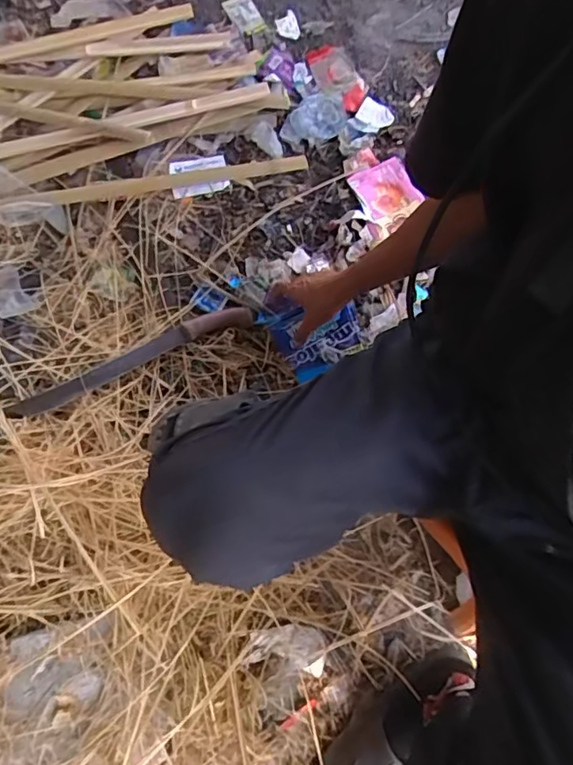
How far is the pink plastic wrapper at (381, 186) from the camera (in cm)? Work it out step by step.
Edges: (377, 164), (406, 217)
True size ~ 11.3 cm
Size in pixels = sqrt((406 - 377)**2 + (217 - 164)**2) = 60 px
Focal length ~ 540 px
Distance from the camera = focal length * true size / size in pixels = 540 * 11.3 / 60 = 101.7 cm
